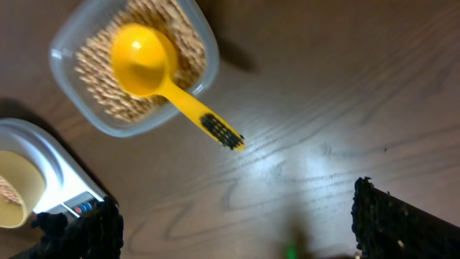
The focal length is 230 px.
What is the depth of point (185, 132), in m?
0.32
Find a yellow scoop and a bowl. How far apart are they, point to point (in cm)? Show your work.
Yellow scoop: at (144, 54), depth ≈ 22.1 cm
Bowl: at (21, 175), depth ≈ 31.7 cm
Offset across the image ≈ 24.5 cm
Depth offset = 31.7 - 22.1 = 9.6 cm
Straight-line distance = √(offset across the image² + depth offset²) = √(24.5² + 9.6²) = 26.3 cm
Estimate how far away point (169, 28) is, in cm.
22.0
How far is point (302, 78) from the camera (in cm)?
25.9
